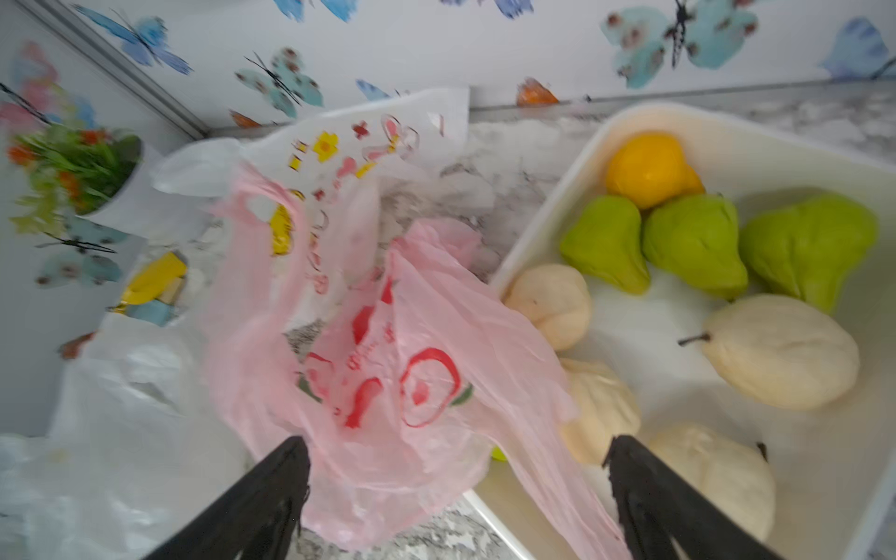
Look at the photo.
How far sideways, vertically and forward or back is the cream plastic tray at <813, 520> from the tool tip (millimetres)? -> 237mm right; 136mm down; 56mm forward
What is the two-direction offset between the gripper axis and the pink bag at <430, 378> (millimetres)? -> 14mm left; 62mm down
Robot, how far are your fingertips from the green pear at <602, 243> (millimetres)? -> 232mm
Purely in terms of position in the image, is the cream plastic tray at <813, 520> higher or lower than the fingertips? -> lower
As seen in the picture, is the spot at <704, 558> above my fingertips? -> no
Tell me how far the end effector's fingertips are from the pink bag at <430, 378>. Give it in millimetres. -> 116mm
